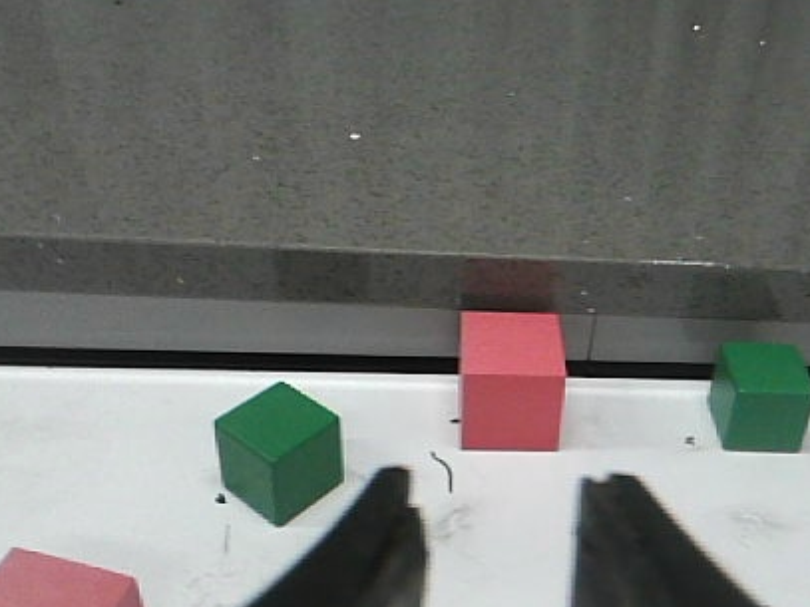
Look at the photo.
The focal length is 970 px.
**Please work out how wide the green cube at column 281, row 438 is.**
0.072 meters

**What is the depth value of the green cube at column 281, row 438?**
0.510 meters

